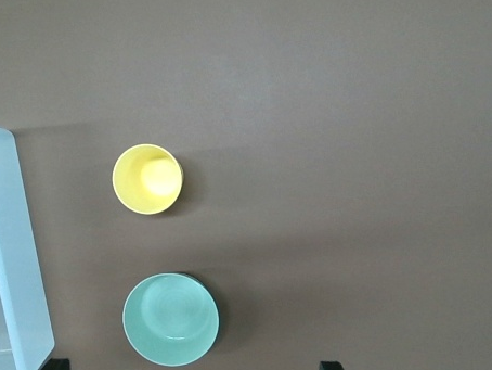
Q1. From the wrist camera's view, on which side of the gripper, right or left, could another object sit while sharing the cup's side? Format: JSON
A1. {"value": "left"}

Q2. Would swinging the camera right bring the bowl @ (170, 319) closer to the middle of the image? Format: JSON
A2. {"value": "no"}

